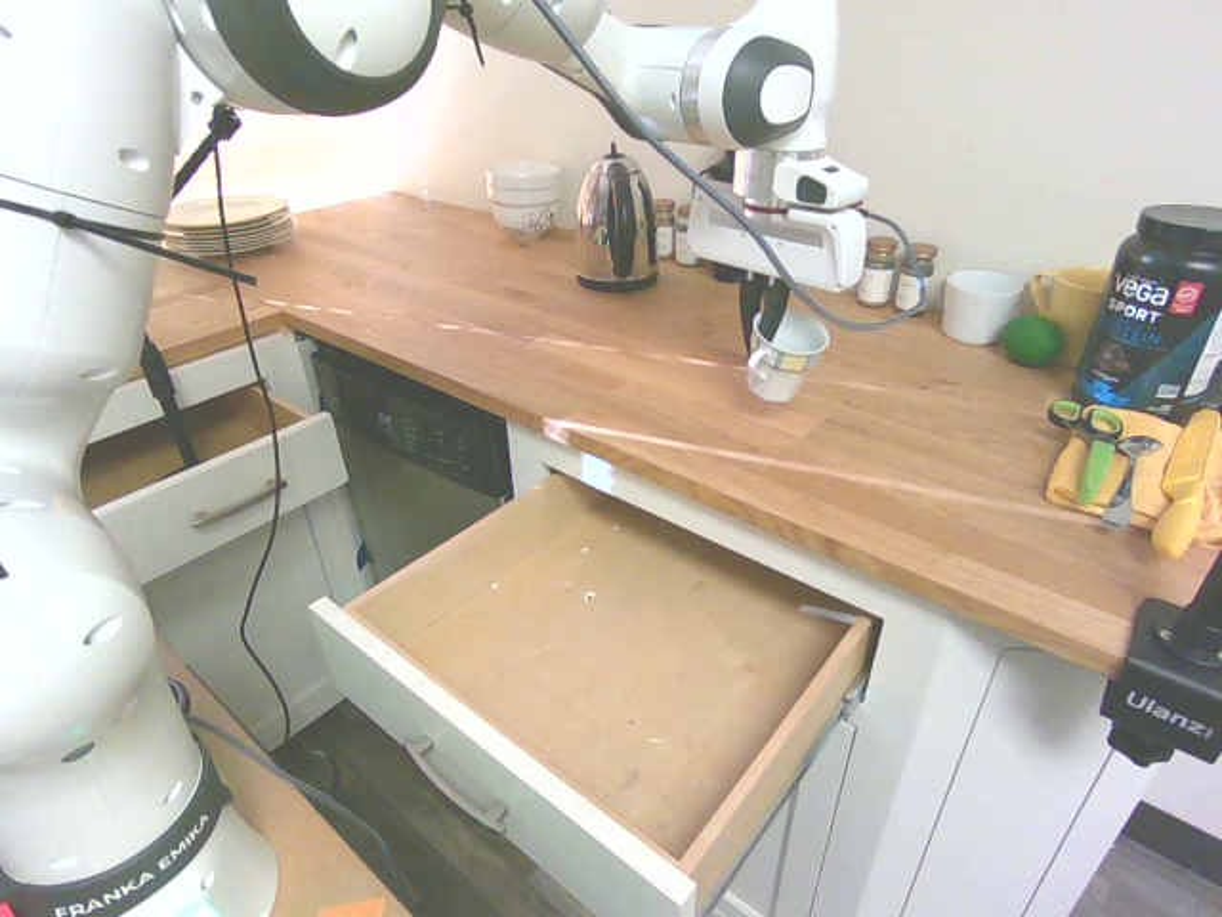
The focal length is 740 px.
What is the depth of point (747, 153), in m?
0.71
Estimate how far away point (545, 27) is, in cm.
46.0
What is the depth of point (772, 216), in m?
0.74
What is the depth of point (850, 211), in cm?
69.7
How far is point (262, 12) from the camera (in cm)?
30.5
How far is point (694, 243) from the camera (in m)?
0.82
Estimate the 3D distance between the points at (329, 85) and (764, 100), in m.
0.40
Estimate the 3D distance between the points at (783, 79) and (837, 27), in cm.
10.1
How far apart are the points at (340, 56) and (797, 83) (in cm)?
42.8
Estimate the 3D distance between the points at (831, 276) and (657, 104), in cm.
22.8
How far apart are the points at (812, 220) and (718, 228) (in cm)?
11.7
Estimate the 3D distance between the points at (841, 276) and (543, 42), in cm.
36.5
